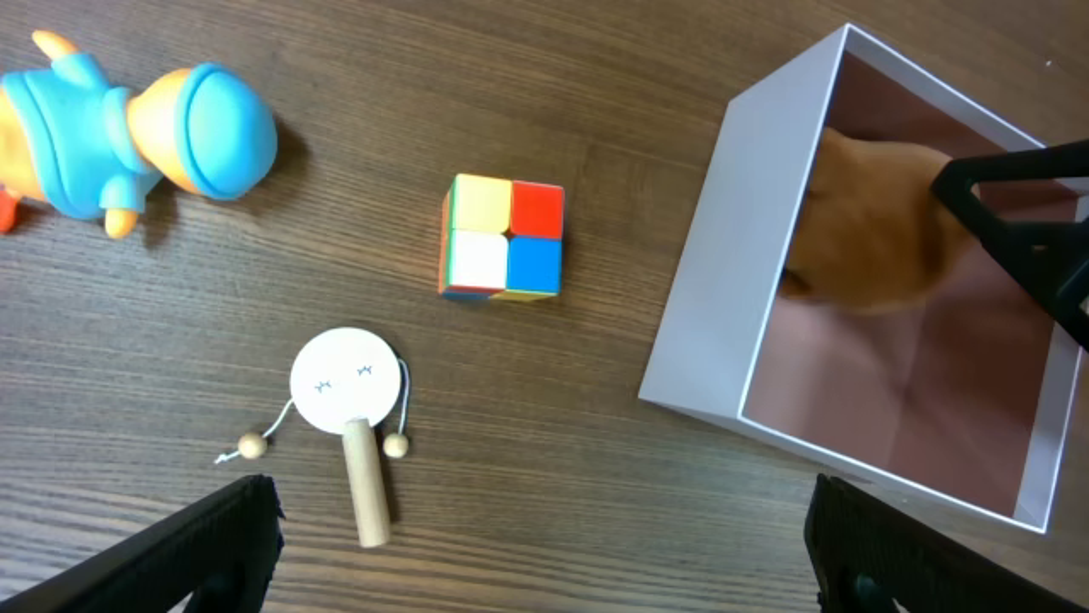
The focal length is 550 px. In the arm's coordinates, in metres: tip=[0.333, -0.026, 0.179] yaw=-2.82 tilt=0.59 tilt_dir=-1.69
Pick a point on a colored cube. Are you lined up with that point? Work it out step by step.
Colored cube: pixel (501, 213)
Spot straight below the gripper: (438, 400)
Offset right in the picture ≈ 0.021 m
Offset up in the picture ≈ 0.087 m
Picture right, in the arm's axes = (cos(yaw), sin(yaw)) = (cos(-2.82), sin(-2.82)) = (-0.949, -0.316)
Picture up, in the arm's axes = (-sin(yaw), cos(yaw)) = (0.316, -0.949)
Move = offset right · picture right + offset up · picture up = 0.021 · (-0.949, -0.316) + 0.087 · (0.316, -0.949) = (0.008, -0.089) m
New position = tip + move = (0.333, -0.026) + (0.008, -0.089) = (0.341, -0.115) m
Length of the move = √(0.008² + (-0.089)²) = 0.089 m
Lined up (within 0.02 m)? 0.089 ≥ 0.02, so no
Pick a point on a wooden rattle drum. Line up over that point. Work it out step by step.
Wooden rattle drum: pixel (346, 368)
Spot straight below the gripper: (438, 400)
Offset right in the picture ≈ -0.044 m
Offset up in the picture ≈ 0.017 m
Picture right, in the arm's axes = (cos(yaw), sin(yaw)) = (cos(-2.82), sin(-2.82)) = (-0.949, -0.316)
Picture up, in the arm's axes = (-sin(yaw), cos(yaw)) = (0.316, -0.949)
Move = offset right · picture right + offset up · picture up = -0.044 · (-0.949, -0.316) + 0.017 · (0.316, -0.949) = (0.047, -0.002) m
New position = tip + move = (0.333, -0.026) + (0.047, -0.002) = (0.380, -0.028) m
Length of the move = √(0.047² + (-0.002)²) = 0.047 m
Already lined up (within 0.02 m)? 0.047 ≥ 0.02, so no
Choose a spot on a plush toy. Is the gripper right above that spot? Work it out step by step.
Plush toy: pixel (96, 138)
Spot straight below the gripper: (438, 400)
Offset right in the picture ≈ -0.138 m
Offset up in the picture ≈ 0.107 m
Picture right, in the arm's axes = (cos(yaw), sin(yaw)) = (cos(-2.82), sin(-2.82)) = (-0.949, -0.316)
Picture up, in the arm's axes = (-sin(yaw), cos(yaw)) = (0.316, -0.949)
Move = offset right · picture right + offset up · picture up = -0.138 · (-0.949, -0.316) + 0.107 · (0.316, -0.949) = (0.165, -0.058) m
New position = tip + move = (0.333, -0.026) + (0.165, -0.058) = (0.498, -0.084) m
Length of the move = √(0.165² + (-0.058)²) = 0.175 m
Lined up (within 0.02 m)? 0.175 ≥ 0.02, so no
